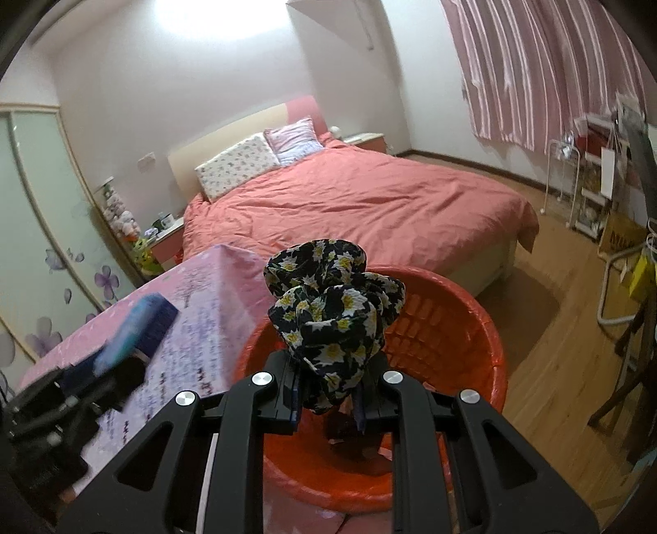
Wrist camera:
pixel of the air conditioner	not in view
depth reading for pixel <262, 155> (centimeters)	192.5
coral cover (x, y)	<361, 197>
